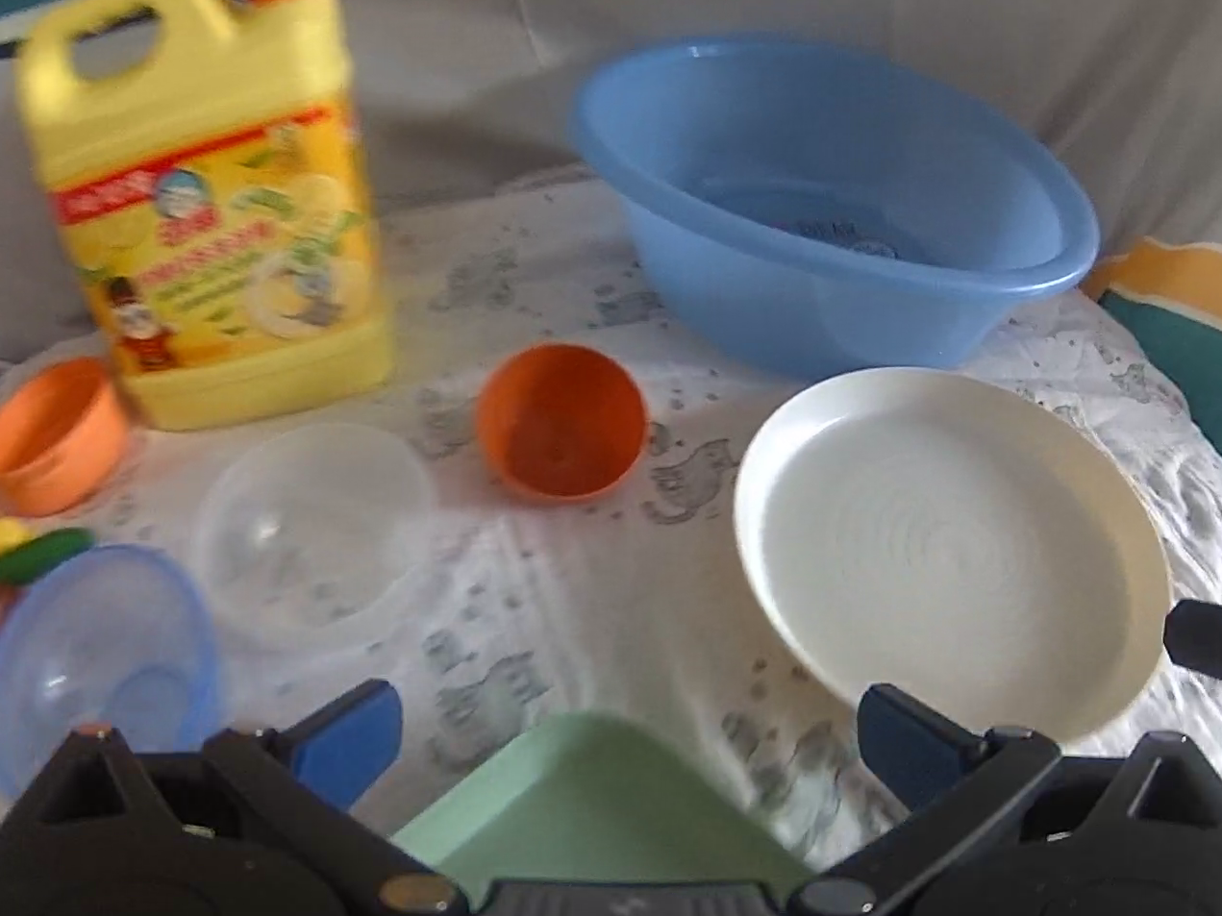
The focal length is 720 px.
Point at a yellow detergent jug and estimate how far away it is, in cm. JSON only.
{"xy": [205, 181], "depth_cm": 23.0}
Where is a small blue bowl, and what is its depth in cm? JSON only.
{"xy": [830, 211], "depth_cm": 42.6}
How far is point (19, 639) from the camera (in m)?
0.189
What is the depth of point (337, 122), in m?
0.243
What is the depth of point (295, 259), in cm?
27.0
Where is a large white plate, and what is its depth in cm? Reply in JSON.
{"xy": [932, 536], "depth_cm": 27.2}
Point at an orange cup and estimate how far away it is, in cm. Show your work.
Pixel: (558, 415)
Opposite edges: (476, 423), (646, 423)
Apparent size = 646 - 476 = 170 px
Physical size ≈ 6.5 cm
Distance = focal length * physical size / apparent size = 720 * 6.5 / 170 = 27.5 cm
